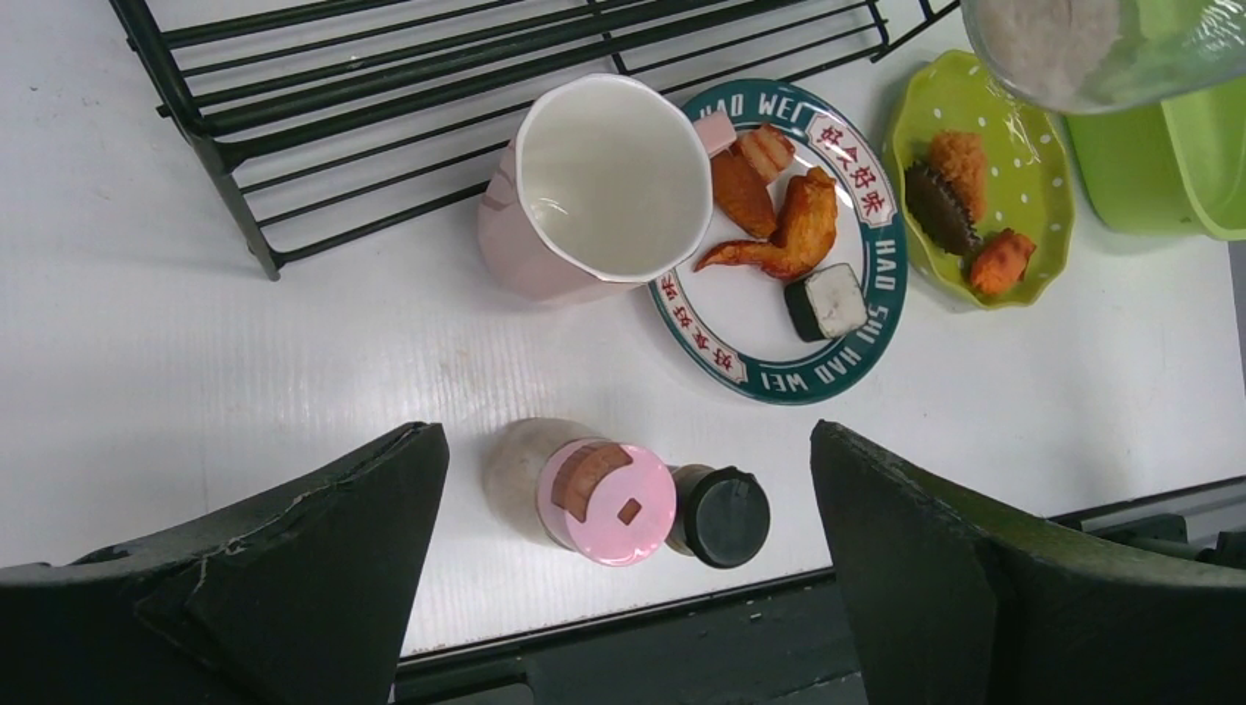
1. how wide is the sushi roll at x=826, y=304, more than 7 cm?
no
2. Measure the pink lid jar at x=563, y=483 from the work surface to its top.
10.8 cm
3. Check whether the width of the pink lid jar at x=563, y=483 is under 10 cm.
yes
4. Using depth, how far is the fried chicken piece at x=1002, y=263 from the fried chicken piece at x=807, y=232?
17.4 cm
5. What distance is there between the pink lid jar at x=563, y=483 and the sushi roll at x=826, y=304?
21.9 cm
